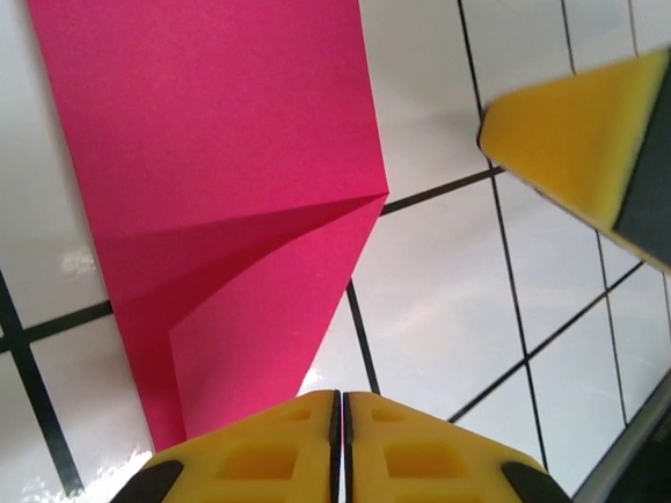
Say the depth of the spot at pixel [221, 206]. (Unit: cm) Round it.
14
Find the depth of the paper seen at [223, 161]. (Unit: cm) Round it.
14
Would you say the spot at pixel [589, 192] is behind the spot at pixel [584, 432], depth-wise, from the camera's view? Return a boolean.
false
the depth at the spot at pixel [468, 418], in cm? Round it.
21
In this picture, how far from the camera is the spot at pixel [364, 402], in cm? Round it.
8
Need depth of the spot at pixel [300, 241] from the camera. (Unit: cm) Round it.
16
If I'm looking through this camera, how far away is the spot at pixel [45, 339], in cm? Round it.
11
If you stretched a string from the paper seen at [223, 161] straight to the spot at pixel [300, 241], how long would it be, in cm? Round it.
4
